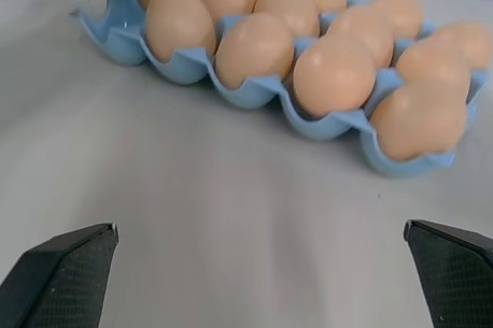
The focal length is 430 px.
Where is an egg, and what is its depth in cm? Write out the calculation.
Pixel: (336, 68)
Edges: (293, 84), (373, 64)
Span in the image = √((373 - 293)² + (84 - 64)²) = 82 px
Physical span ≈ 4.3 cm
Depth = focal length × physical span / span in the image = 430 × 4.3 / 82 = 22.5 cm
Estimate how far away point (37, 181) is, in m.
0.210
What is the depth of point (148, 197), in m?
0.208
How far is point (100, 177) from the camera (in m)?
0.215
